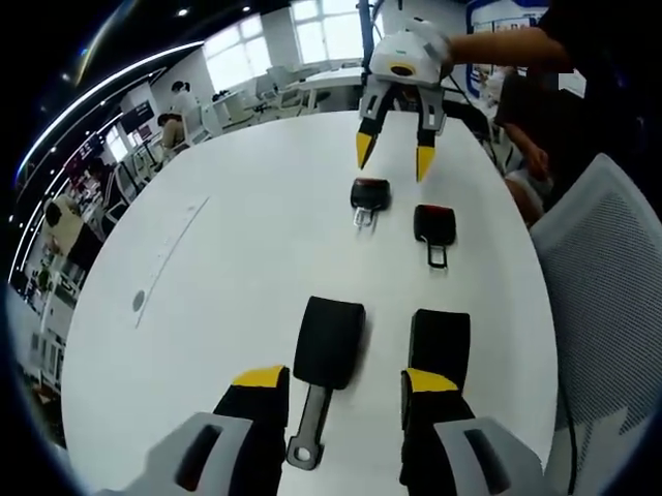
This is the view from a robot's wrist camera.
Is the spot at (x=474, y=274) farther from the camera than the spot at (x=330, y=306), or is it the other way around?
A) the spot at (x=474, y=274)
B) the spot at (x=330, y=306)
A)
Is the spot at (x=332, y=89) farther from the camera than the spot at (x=264, y=303), or is it the other way around?
A) the spot at (x=264, y=303)
B) the spot at (x=332, y=89)
B)
Is the spot at (x=459, y=261) farther from the camera than the spot at (x=505, y=340), or is it the other way around?
A) the spot at (x=505, y=340)
B) the spot at (x=459, y=261)
B)
How far into the scene is the spot at (x=249, y=220), counting from the camera?
A) 147 mm
B) 652 mm
C) 1372 mm
D) 310 mm
D)
